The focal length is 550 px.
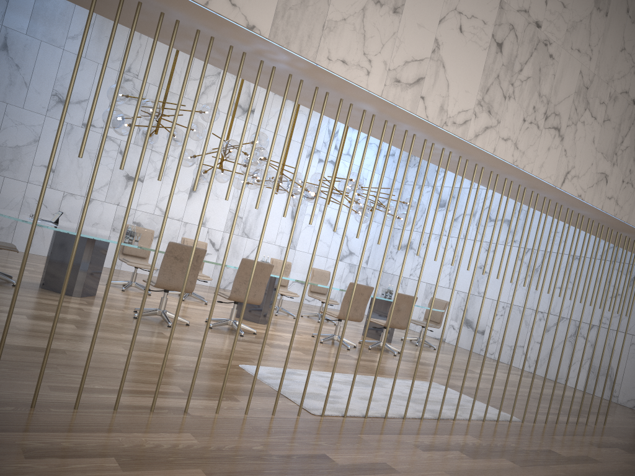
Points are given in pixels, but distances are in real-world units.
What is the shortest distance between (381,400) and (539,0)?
13.2ft

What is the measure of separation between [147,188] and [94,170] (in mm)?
8243

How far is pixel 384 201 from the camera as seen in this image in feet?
48.9

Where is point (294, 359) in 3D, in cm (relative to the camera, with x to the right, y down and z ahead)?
(-27, 143, 649)

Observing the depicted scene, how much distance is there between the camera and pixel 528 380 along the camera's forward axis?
9.91 meters

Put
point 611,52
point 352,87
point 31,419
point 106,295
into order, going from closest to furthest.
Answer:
point 31,419, point 106,295, point 352,87, point 611,52

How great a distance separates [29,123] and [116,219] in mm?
2308

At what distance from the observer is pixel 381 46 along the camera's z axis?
13.1ft

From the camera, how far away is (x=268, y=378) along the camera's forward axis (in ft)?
17.1

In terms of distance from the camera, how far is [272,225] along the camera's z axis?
1295 cm

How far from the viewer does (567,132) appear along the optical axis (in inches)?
215

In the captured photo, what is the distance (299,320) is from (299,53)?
23.4 ft

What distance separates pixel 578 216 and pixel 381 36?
3626 mm

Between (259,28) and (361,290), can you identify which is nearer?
(259,28)

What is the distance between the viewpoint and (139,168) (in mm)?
3359

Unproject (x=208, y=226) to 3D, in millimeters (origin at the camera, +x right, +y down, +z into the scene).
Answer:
(-2391, -251, 12012)

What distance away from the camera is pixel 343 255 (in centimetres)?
1430

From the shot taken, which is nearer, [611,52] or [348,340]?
[611,52]

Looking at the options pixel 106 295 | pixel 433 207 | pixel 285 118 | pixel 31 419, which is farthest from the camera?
pixel 433 207

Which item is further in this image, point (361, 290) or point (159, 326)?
point (361, 290)

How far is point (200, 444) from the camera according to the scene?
3253 millimetres

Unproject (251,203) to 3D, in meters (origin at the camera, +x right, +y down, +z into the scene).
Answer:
(-1.51, -0.79, 12.56)

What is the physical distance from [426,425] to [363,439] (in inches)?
43.0
